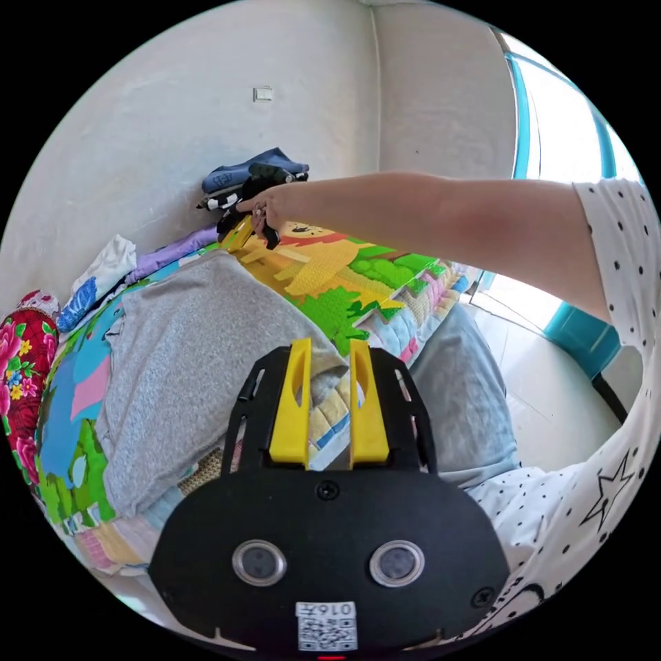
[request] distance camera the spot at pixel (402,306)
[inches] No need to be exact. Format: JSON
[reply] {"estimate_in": 12}
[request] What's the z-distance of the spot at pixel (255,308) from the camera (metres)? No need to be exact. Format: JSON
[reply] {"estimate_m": 0.26}
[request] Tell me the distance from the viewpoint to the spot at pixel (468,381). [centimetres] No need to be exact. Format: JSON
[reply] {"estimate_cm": 34}
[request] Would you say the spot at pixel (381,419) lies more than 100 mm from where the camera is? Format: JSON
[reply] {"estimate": false}
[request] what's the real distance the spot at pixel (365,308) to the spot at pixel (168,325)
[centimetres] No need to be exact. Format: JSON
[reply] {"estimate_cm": 33}
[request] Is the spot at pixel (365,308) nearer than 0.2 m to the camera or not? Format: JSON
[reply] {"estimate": false}
